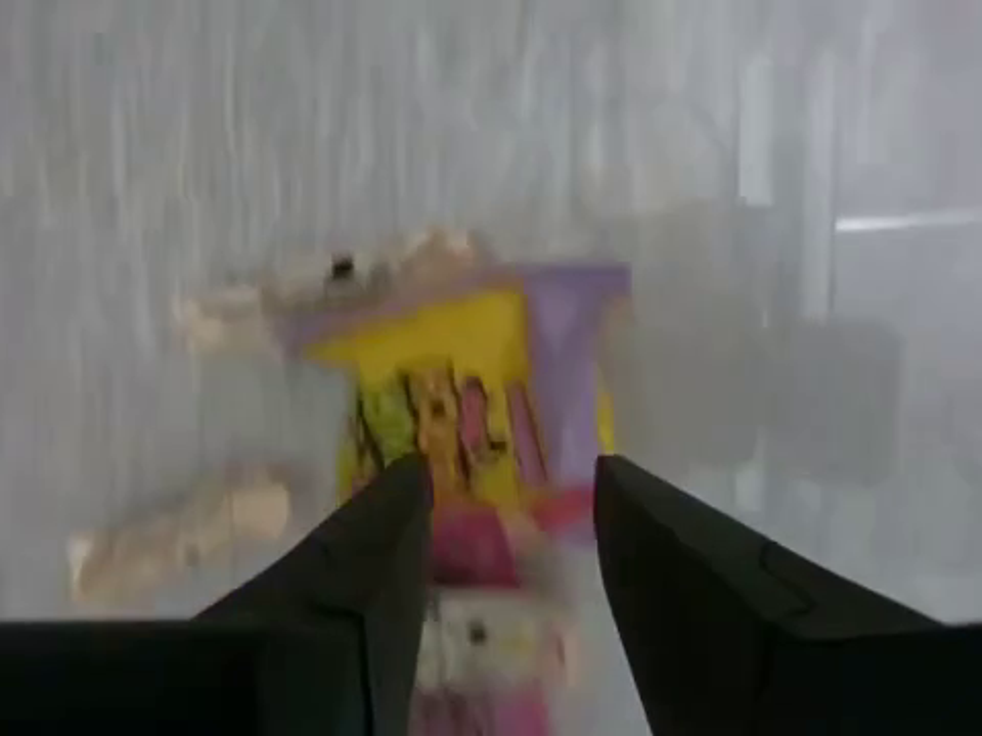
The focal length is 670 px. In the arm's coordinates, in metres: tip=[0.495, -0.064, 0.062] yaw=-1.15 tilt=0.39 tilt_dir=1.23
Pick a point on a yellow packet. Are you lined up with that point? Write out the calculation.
Yellow packet: pixel (451, 411)
Where the gripper would land: (554, 437)
Offset right in the picture ~ -0.024 m
Offset up in the picture ~ 0.004 m
Picture right, in the arm's axes = (cos(yaw), sin(yaw)) = (cos(-1.15), sin(-1.15)) = (0.408, -0.913)
Picture up, in the arm's axes = (-sin(yaw), cos(yaw)) = (0.913, 0.408)
Move = offset right * picture right + offset up * picture up = -0.024 * (0.408, -0.913) + 0.004 * (0.913, 0.408) = (-0.006, 0.024) m
New position = tip + move = (0.495, -0.064) + (-0.006, 0.024) = (0.489, -0.040) m
Length of the move = sqrt((-0.006)**2 + 0.024**2) = 0.025 m
Lined up (within 0.02 m)? 0.025 >= 0.02, so no
